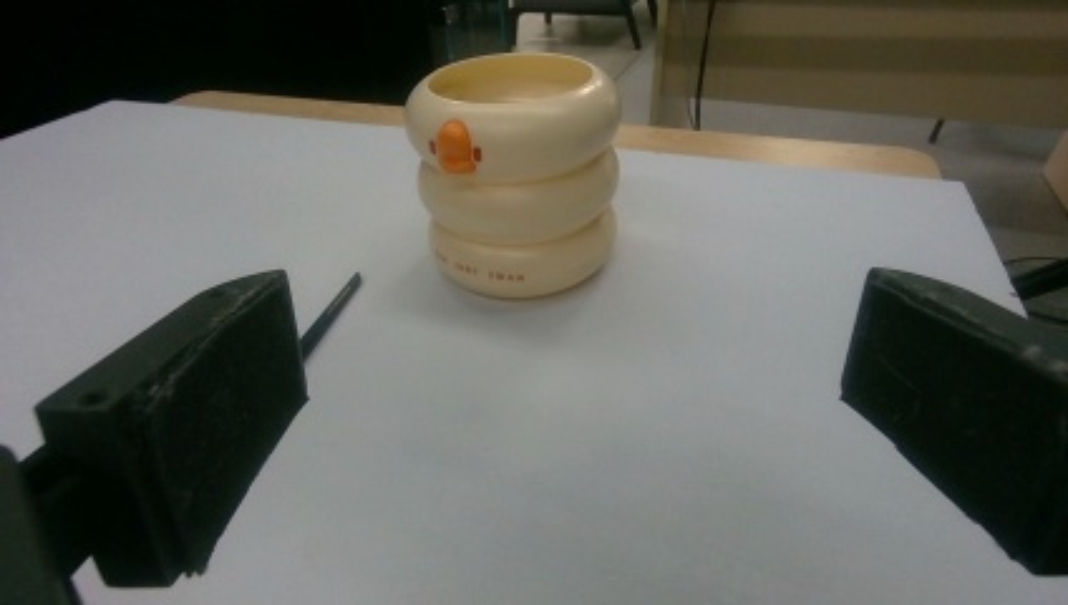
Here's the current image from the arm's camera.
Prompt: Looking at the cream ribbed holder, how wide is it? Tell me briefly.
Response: The cream ribbed holder is roughly 9.6 cm across.

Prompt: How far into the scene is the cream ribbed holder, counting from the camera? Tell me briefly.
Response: Seen from the camera, the cream ribbed holder lies at a depth of 22.5 cm.

